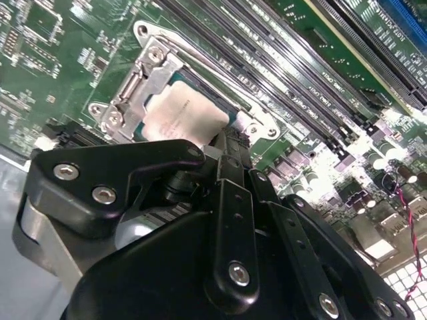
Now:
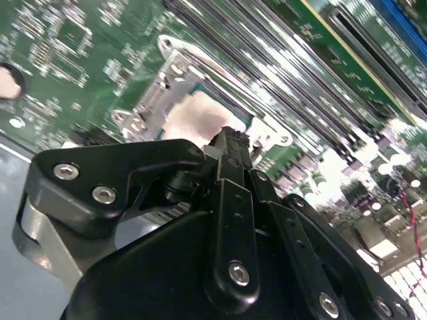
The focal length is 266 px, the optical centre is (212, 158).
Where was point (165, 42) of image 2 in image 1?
[141, 28]
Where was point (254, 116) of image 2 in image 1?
[239, 108]
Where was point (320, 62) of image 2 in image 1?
[308, 48]
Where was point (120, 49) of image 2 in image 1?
[94, 36]
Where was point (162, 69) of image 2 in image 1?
[139, 58]
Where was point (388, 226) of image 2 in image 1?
[384, 225]
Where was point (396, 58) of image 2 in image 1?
[389, 43]
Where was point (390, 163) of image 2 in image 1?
[386, 158]
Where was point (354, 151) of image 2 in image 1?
[346, 144]
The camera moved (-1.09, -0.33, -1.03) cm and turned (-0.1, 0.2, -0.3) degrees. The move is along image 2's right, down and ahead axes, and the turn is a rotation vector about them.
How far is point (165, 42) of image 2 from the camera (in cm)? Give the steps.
Same point in image 1: (141, 28)
Lens distortion: small
With the camera's turn undone = (141, 28) rotated by (0.1, -0.2, 0.3) degrees = (141, 27)
Shift in x = 141 − 165 = -24 px
Pixels from centre = 141 − 212 = -71 px
Depth = (focal length × move right − pixels from centre × move ahead) / shift = (266 × (-1.09) − (-71) × (-1.03)) / (-24) = (-289.94 − 73.13) / (-24) = -363.07 / (-24) = 15.1 cm
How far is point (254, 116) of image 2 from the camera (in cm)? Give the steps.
Same point in image 1: (239, 108)
Lens distortion: small
With the camera's turn undone = (239, 108) rotated by (0.1, -0.2, 0.3) degrees = (238, 108)
Shift in x = 238 − 254 = -16 px
Pixels from centre = 238 − 212 = 26 px
Depth = (focal length × move right − pixels from centre × move ahead) / shift = (266 × (-1.09) − 26 × (-1.03)) / (-16) = (-289.94 − (-26.78)) / (-16) = -263.16 / (-16) = 16.4 cm
